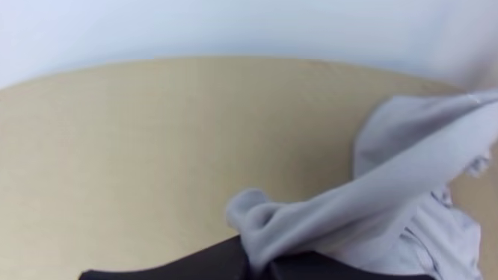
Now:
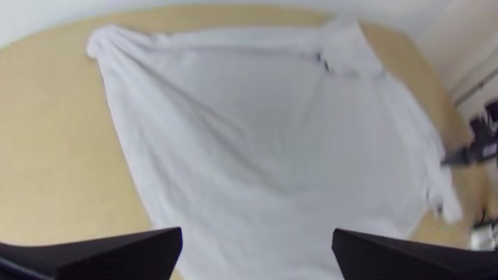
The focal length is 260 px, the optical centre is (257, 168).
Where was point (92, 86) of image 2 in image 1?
[95, 166]
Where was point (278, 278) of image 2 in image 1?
out of view
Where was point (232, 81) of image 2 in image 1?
[292, 171]
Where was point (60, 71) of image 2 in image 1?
[58, 136]
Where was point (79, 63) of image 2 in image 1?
[82, 128]
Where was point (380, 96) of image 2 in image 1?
[457, 175]
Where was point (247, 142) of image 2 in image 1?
hidden
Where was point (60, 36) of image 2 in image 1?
[65, 85]
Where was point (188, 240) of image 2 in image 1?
out of view
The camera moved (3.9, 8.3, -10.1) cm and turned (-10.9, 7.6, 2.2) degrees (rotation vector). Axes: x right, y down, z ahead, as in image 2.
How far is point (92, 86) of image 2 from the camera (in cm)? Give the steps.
In image 1: (95, 166)
Lens distortion: too large to triangulate
Estimated depth ≈ 30.9 cm
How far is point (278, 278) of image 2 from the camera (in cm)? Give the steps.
In image 1: out of view, so can't triangulate
Estimated depth ≈ 29.1 cm
